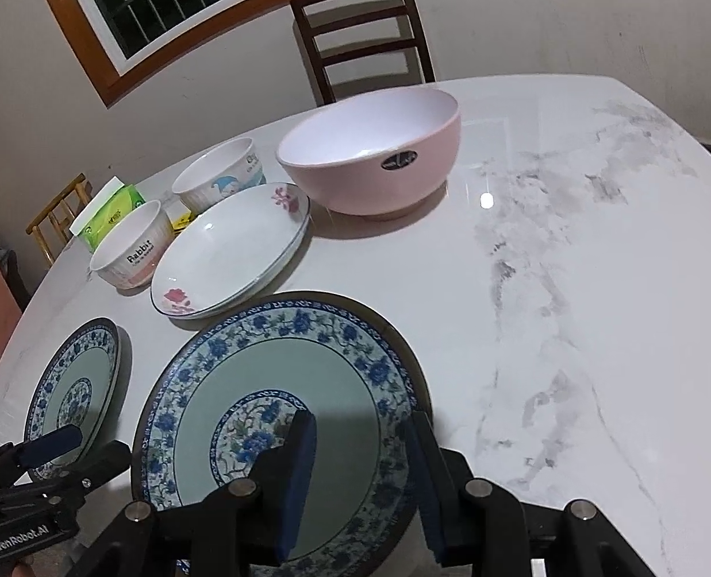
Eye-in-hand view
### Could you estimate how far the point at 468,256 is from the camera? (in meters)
Around 0.241 m

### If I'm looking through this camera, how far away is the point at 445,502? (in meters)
Around 0.069 m

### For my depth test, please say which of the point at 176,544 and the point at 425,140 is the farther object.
The point at 425,140

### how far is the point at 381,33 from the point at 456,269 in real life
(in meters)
Around 1.061 m

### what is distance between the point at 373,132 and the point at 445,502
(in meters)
Around 0.322 m

